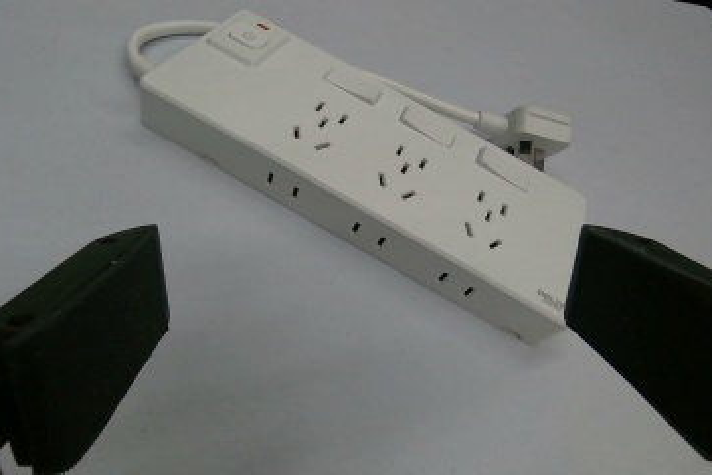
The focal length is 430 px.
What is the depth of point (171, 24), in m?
0.238
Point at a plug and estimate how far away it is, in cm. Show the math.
Position in the image: (534, 137)
Endpoints: (503, 117), (563, 147)
Size in pixels = √((563 − 503)² + (147 − 117)²) = 67 px
Actual size ≈ 3.8 cm
Depth = focal length × actual size ÷ size in pixels = 430 × 3.8 ÷ 67 = 24.4 cm
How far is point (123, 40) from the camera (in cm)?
23.1
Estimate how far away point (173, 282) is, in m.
0.164
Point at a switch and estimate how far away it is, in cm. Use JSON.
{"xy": [362, 88], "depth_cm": 22.0}
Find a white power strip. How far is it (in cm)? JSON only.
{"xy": [418, 192], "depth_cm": 19.3}
